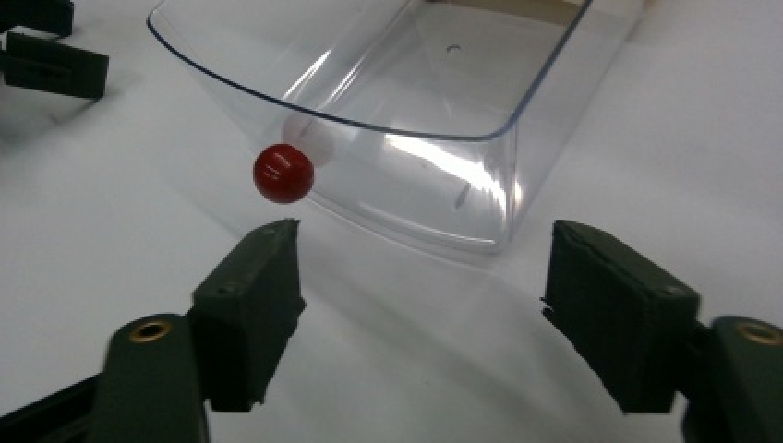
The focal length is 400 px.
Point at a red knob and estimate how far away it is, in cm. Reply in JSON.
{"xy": [283, 172], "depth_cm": 11.1}
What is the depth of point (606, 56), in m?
0.171
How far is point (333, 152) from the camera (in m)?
0.165
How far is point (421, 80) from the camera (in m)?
0.182
